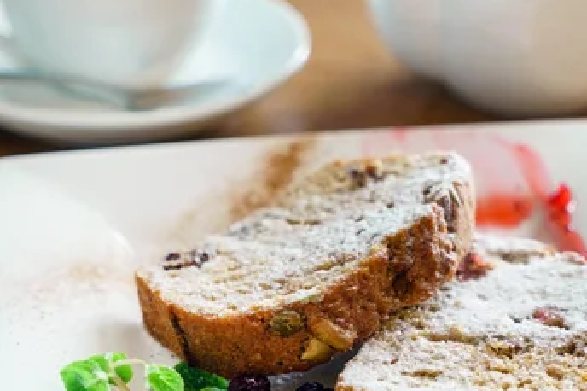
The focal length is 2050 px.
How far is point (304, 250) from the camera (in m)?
0.655
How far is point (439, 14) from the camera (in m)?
0.772
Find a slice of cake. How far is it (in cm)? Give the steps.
Position in the image: (314, 267)
Endpoints: (157, 338), (471, 192)
Apparent span = sqrt((471 - 157)**2 + (338 - 192)**2) = 346 px
Real span ~ 10.7 cm
Depth = focal length * real span / apparent span = 2050 * 10.7 / 346 = 63.4 cm
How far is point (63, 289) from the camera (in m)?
0.640
